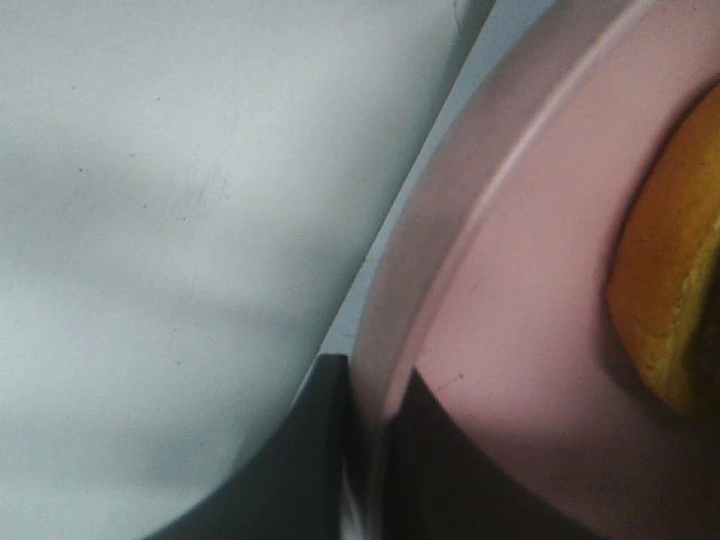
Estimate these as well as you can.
From the camera, how far is the surface at (710, 145) (centimetres)?
11.8 cm
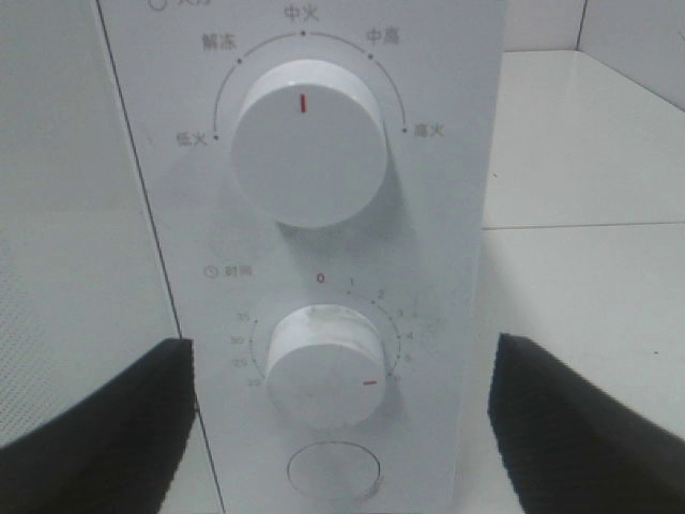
From the camera, how far is the surface at (610, 331) (centimetres)?
34.4 cm
